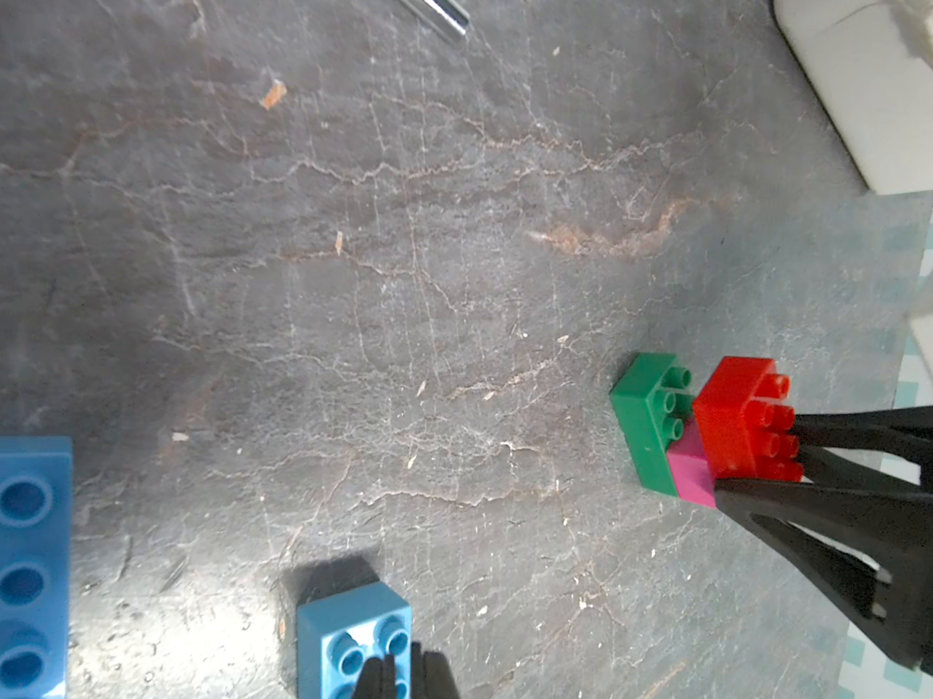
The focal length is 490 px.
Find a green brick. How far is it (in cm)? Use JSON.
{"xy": [653, 405], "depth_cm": 22.6}
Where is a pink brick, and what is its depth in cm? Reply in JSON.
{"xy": [687, 457], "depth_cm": 22.8}
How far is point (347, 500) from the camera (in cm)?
16.0
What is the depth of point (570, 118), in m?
0.20
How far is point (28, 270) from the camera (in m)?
0.11
